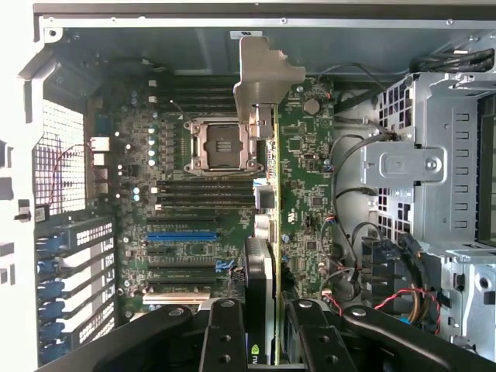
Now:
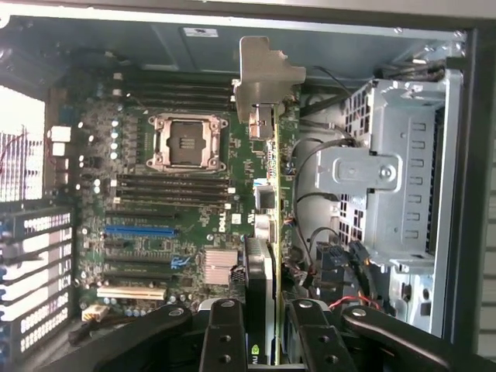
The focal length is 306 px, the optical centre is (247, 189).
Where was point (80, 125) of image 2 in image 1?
[116, 134]
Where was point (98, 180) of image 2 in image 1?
[137, 188]
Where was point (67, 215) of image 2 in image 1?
[109, 224]
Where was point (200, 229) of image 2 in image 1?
[241, 231]
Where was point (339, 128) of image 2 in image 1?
[373, 122]
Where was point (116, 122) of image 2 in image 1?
[152, 129]
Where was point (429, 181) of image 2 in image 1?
[475, 171]
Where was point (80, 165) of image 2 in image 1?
[119, 174]
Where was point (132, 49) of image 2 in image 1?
[169, 56]
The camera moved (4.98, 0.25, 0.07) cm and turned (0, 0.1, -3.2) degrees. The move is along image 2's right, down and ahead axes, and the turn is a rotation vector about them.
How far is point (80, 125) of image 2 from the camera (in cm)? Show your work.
Match in image 1: (116, 134)
Lens distortion: small
Corrected for the turn = (116, 134) rotated by (0, -0.1, 3.2) degrees = (119, 127)
Disparity in x = 119 - 80 = 39 px
Pixels from centre = 119 - 247 = -128 px
Depth = (focal length * move right - pixels from centre * move ahead) / disparity = (306 * 4.98 - (-128) * 0.07) / 39 = (1523.88 - (-8.96)) / 39 = 1532.84 / 39 = 39.3 cm
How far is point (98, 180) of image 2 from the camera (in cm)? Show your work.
Match in image 1: (137, 188)
Lens distortion: small
Corrected for the turn = (137, 188) rotated by (0, -0.1, 3.2) degrees = (137, 182)
Disparity in x = 137 - 98 = 39 px
Pixels from centre = 137 - 247 = -110 px
Depth = (focal length * move right - pixels from centre * move ahead) / disparity = (306 * 4.98 - (-110) * 0.07) / 39 = (1523.88 - (-7.7)) / 39 = 1531.58 / 39 = 39.3 cm
